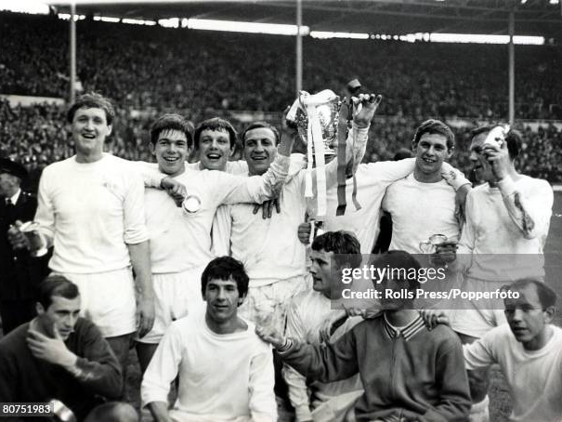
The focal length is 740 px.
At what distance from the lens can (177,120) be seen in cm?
428

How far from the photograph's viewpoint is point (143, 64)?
26397 millimetres

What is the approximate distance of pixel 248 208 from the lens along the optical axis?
176 inches

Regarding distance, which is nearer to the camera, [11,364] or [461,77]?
[11,364]

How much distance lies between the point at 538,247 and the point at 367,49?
2652cm

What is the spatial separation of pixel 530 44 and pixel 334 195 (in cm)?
2667

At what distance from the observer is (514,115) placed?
1023 inches

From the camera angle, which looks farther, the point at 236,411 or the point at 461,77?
the point at 461,77

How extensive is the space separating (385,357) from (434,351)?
23 centimetres

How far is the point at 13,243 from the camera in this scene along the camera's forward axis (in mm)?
3845

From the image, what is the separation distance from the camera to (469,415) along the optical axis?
3822mm

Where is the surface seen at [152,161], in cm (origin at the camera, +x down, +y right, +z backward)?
(-136, -352, -2020)

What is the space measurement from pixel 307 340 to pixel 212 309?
0.63 metres

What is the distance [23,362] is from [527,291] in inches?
93.2

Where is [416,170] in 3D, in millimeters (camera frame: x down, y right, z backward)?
(-248, 833, -4521)

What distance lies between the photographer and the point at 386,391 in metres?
3.43

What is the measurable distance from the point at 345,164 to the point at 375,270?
28.4 inches

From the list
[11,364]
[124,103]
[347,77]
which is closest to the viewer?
[11,364]

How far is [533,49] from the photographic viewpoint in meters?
28.7

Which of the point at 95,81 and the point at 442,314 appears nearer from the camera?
the point at 442,314

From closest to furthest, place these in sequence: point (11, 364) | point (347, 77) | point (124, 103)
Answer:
point (11, 364) < point (124, 103) < point (347, 77)

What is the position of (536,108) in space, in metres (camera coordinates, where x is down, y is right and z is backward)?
(-3.68, 9.17, -26.44)

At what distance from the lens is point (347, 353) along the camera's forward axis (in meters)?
3.57
